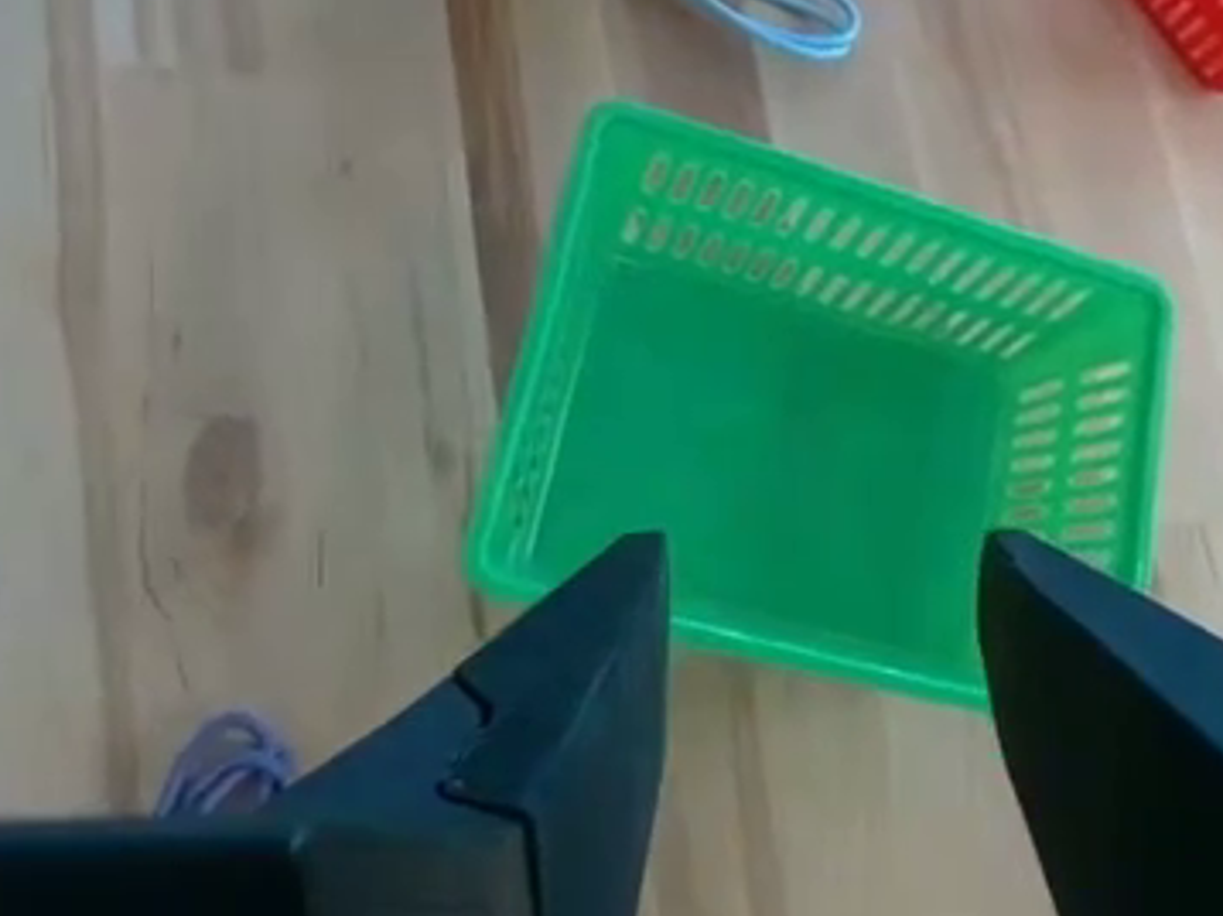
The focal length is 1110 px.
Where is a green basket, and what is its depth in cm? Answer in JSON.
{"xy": [814, 418], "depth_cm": 30.1}
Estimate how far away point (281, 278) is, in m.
0.275
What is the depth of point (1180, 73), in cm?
37.3
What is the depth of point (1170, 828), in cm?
6.9
